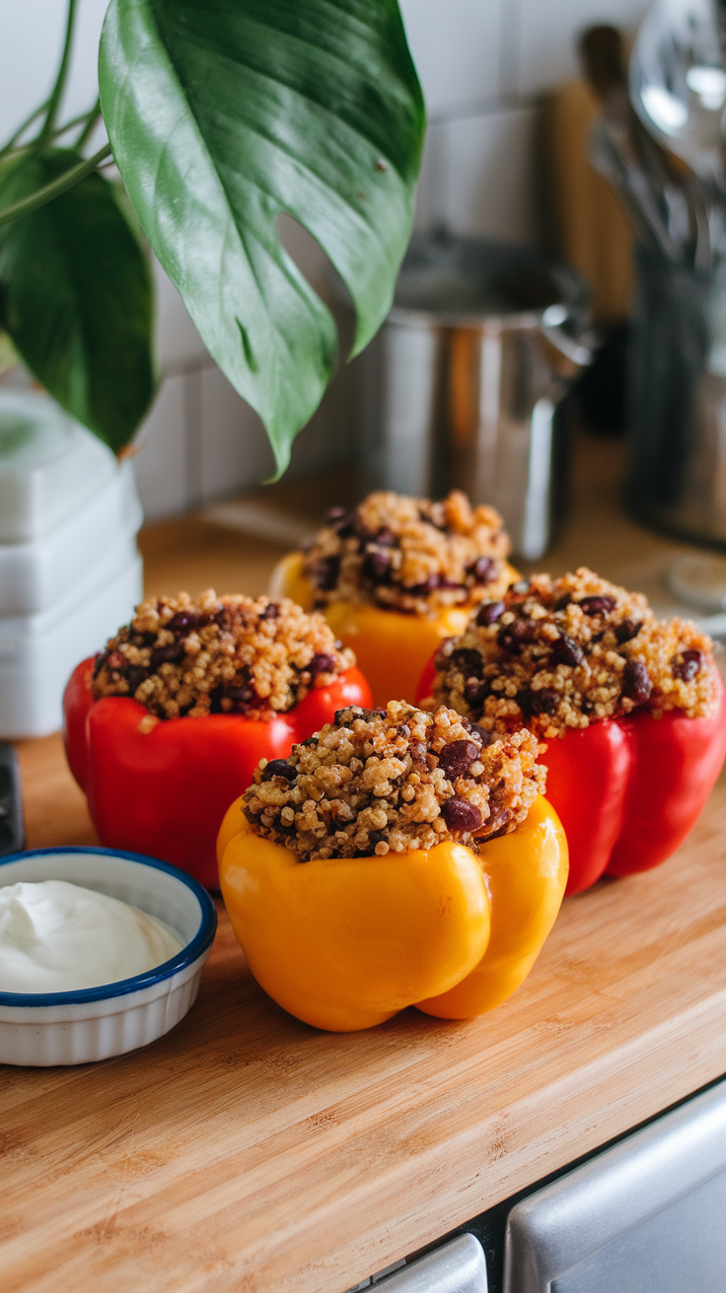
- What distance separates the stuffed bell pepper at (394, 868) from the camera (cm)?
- I'd estimate 53.4 cm.
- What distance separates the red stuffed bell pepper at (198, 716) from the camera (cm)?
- I'd estimate 60.3 cm.
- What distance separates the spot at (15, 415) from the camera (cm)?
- I'd estimate 78.3 cm.
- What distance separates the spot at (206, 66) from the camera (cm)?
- I'd estimate 56.1 cm.
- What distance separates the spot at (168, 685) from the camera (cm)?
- I'd estimate 60.7 cm.
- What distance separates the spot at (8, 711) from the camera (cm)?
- I'd estimate 73.4 cm.
